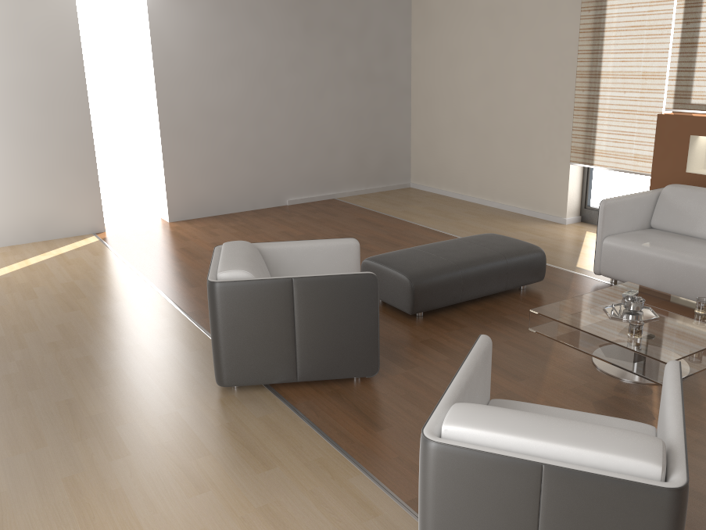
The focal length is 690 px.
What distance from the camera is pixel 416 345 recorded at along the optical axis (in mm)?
4406

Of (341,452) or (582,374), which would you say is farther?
(582,374)

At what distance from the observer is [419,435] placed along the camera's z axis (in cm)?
338

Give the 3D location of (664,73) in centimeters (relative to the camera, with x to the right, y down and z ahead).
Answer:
(271, -167, 608)

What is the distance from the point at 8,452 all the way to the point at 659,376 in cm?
319

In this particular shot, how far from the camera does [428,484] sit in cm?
214

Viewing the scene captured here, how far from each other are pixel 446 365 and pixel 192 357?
1555mm

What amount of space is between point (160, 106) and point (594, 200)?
15.4ft

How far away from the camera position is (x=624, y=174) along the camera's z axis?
692cm

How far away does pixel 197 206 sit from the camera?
313 inches

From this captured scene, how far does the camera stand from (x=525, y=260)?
5.19 meters

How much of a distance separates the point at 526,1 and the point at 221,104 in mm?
3461

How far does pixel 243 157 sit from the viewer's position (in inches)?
319

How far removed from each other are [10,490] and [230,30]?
19.3ft

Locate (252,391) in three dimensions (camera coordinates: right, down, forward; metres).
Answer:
(-0.56, 0.70, 3.84)

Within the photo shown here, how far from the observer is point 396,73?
8.96m

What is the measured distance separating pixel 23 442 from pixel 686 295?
4.25 m

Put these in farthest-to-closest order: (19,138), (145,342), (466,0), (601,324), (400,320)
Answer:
(466,0), (19,138), (400,320), (145,342), (601,324)

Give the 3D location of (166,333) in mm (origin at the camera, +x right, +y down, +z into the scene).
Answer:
(-1260, 463, 4670)

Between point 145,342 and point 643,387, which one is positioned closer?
point 643,387

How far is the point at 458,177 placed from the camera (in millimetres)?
8645

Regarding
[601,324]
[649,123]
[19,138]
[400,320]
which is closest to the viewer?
[601,324]

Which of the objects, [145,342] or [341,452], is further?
[145,342]
